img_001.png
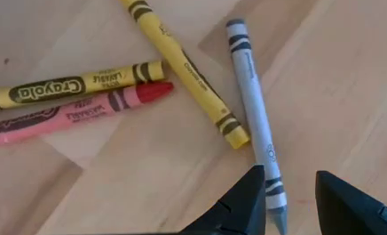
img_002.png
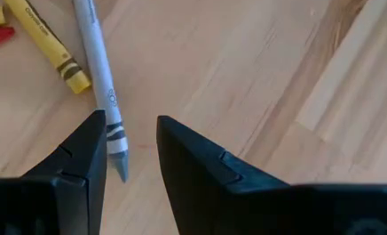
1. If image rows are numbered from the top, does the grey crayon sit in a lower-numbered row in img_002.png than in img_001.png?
Yes
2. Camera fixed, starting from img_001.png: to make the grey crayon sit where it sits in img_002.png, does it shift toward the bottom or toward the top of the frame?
Toward the top
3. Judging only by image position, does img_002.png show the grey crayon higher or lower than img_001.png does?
Higher
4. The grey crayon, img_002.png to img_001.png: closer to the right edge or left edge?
Right edge
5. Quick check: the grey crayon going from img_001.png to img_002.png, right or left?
Left
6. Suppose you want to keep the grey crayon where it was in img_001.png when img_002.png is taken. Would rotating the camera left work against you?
No
